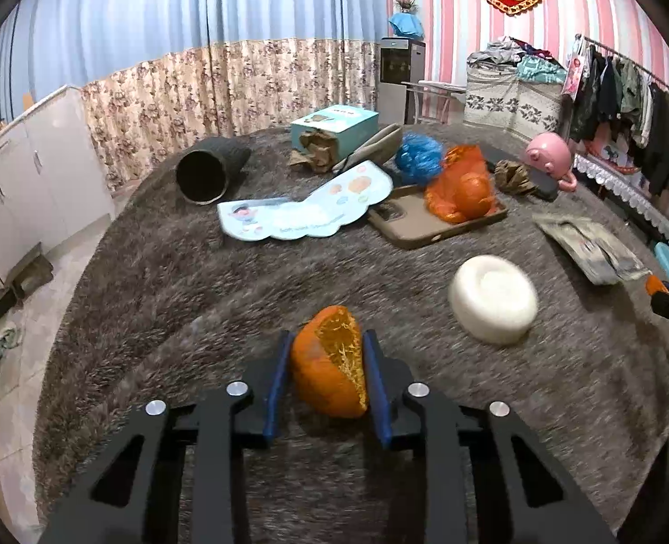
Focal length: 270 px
Question: how far away is point (186,373) from the point at (301,206)
Measure in centimeters. Just the number.
Answer: 16.2

Question: Give me the depth of the point at (301,206). Measure in centimeters. Just the number.
Answer: 22.9

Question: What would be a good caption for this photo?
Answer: A gripper picks out an orange item from a cluttered, fuzzy grey surface.

Question: Which one's nearer, the point at (493,299) or point (544,209)?
Answer: point at (493,299)

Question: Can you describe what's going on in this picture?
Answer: A gripper with blue-lined jaws is closed around a small orange object above a dark, fuzzy surface strewn with odds and ends, in a room with patterned curtains and a rack of clothes.

Question: How far is the cluttered grey shag carpet at (159,273) from me, looking through this camera (centimeters)? Just the number.
Answer: 16.7

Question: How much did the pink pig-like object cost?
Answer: The photo gives no clue to its price, so I can't tell.

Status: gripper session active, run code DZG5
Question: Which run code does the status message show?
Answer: The run code is DZG5.

